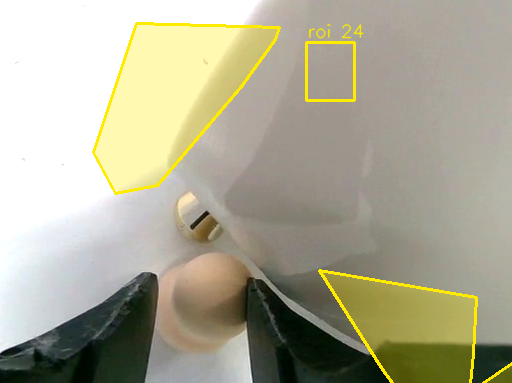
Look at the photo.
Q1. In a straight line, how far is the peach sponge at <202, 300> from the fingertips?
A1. 0.2in

